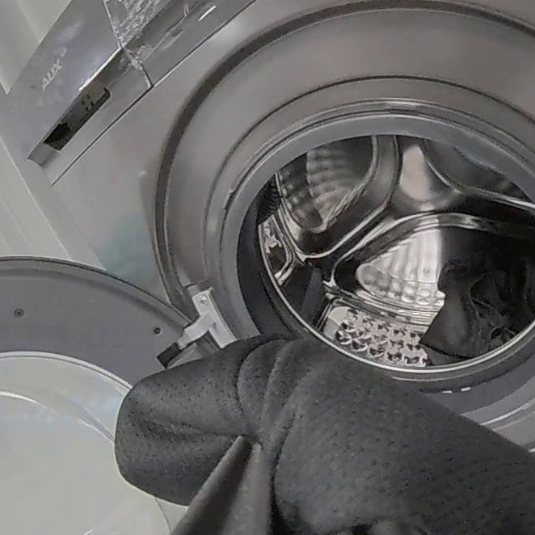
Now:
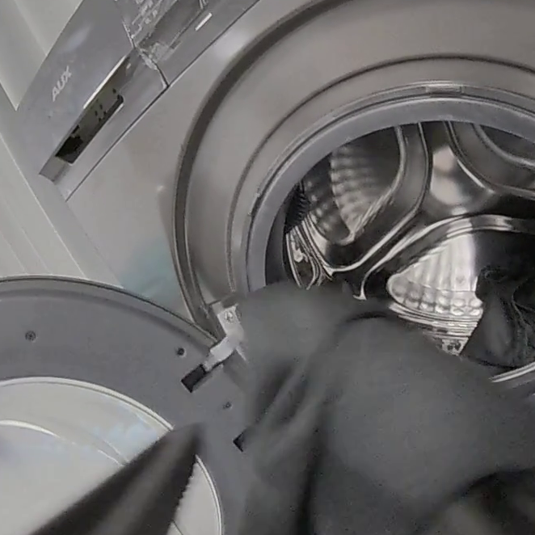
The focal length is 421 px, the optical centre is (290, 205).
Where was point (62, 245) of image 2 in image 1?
[47, 225]
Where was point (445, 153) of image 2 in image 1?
[415, 152]
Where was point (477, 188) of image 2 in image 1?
[444, 187]
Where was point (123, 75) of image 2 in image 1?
[110, 72]
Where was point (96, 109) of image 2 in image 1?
[84, 101]
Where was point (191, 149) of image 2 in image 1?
[171, 144]
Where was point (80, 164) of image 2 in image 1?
[67, 151]
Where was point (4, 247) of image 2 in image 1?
out of view
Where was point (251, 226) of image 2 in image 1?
[225, 218]
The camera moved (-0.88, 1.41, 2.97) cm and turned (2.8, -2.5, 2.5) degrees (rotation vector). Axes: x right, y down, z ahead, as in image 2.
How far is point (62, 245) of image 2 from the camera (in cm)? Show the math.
In image 1: (47, 225)
Lens distortion: too large to triangulate
Depth ≈ 124.4 cm
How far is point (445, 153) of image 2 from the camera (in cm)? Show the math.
In image 1: (415, 152)
Lens distortion: too large to triangulate
Depth ≈ 51.9 cm
